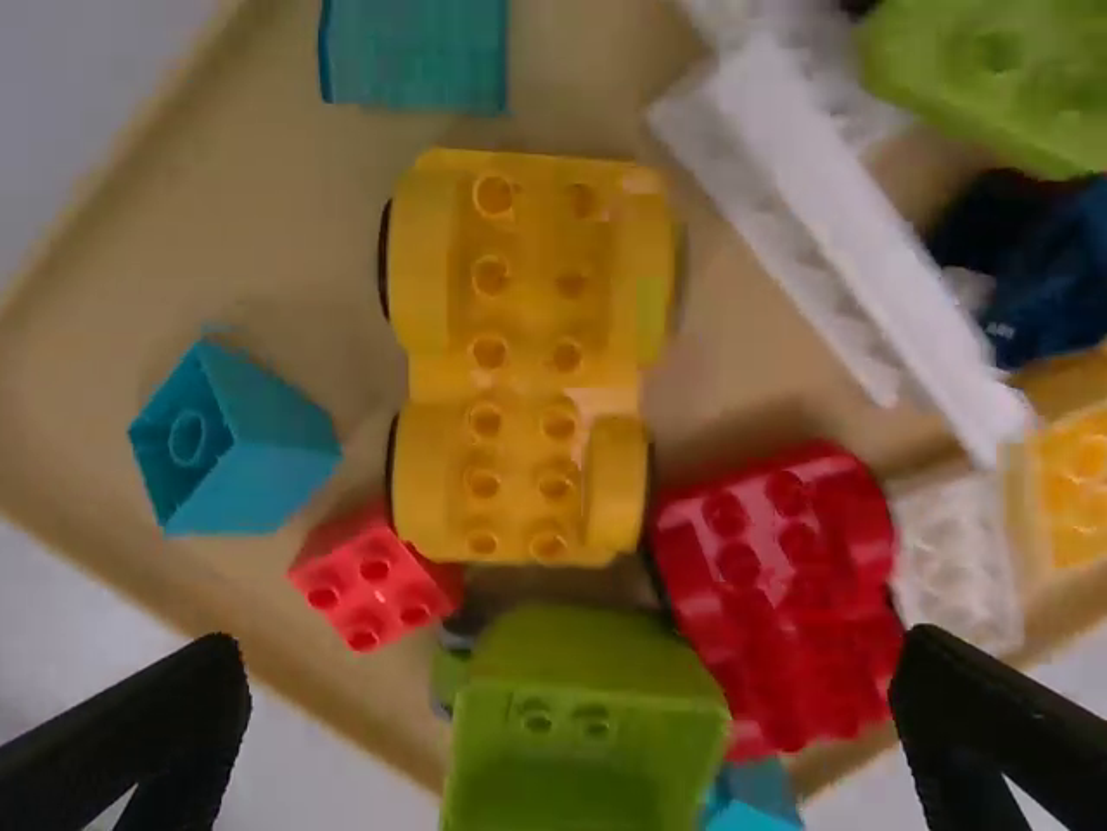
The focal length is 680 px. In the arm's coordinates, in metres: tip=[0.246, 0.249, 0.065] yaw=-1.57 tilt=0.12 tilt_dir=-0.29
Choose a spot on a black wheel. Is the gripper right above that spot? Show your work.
Black wheel: pixel (386, 215)
Going straight down, the gripper lands at: (561, 486)
Offset right in the picture ≈ -0.036 m
Offset up in the picture ≈ 0.058 m
Picture right, in the arm's axes = (cos(yaw), sin(yaw)) = (cos(-1.57), sin(-1.57)) = (0.001, -1.000)
Picture up, in the arm's axes = (-sin(yaw), cos(yaw)) = (1.000, 0.001)
Move = offset right × picture right + offset up × picture up = -0.036 × (0.001, -1.000) + 0.058 × (1.000, 0.001) = (0.058, 0.036) m
Goal = tip + move = (0.246, 0.249) + (0.058, 0.036) = (0.304, 0.285) m
Length of the move = √(0.058² + 0.036²) = 0.068 m
Lined up (within 0.02 m)? 0.068 ≥ 0.02, so no
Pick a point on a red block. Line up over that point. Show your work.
Red block: pixel (371, 584)
Going straight down, the gripper lands at: (561, 486)
Offset right in the picture ≈ -0.048 m
Offset up in the picture ≈ -0.030 m
Picture right, in the arm's axes = (cos(yaw), sin(yaw)) = (cos(-1.57), sin(-1.57)) = (0.001, -1.000)
Picture up, in the arm's axes = (-sin(yaw), cos(yaw)) = (1.000, 0.001)
Move = offset right × picture right + offset up × picture up = -0.048 × (0.001, -1.000) + (-0.030) × (1.000, 0.001) = (-0.030, 0.048) m
Goal = tip + move = (0.246, 0.249) + (-0.030, 0.048) = (0.216, 0.297) m
Length of the move = √((-0.030)² + 0.048²) = 0.057 m
Lined up already (within 0.02 m)? 0.057 ≥ 0.02, so no
